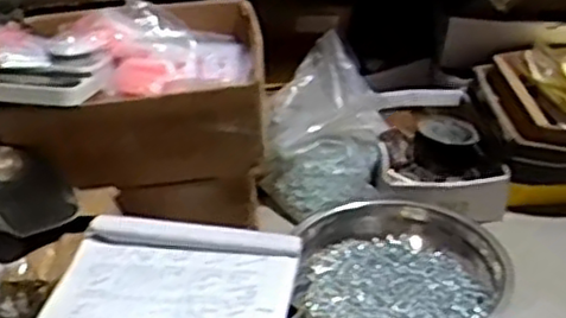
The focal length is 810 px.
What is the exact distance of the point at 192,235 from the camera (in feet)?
2.619

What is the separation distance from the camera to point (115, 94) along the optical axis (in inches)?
36.76

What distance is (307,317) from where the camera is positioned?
2.919 ft

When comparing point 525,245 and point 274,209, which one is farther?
point 274,209

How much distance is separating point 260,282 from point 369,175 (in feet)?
1.389

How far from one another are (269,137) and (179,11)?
0.684ft

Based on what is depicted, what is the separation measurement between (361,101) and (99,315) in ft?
1.696

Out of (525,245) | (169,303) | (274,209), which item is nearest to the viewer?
(169,303)

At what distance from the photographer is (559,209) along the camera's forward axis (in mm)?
1113

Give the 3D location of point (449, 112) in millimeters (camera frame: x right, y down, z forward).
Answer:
(247, -70, 1227)

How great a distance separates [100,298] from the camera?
731 mm

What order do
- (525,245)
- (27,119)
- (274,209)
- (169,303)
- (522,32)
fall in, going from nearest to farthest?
(169,303) → (27,119) → (525,245) → (274,209) → (522,32)

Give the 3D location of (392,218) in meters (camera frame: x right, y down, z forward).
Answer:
(0.133, 0.073, 0.996)

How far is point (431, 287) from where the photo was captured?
952mm

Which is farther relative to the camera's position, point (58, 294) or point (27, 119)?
point (27, 119)

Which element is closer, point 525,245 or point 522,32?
point 525,245

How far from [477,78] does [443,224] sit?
1.075ft

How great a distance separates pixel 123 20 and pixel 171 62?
0.360 ft

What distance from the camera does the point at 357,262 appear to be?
981mm

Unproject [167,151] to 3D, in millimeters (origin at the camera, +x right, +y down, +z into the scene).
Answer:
(-131, -9, 913)

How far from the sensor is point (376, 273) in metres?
0.973

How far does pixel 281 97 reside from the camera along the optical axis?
112.1 cm

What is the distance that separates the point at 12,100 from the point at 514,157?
644mm
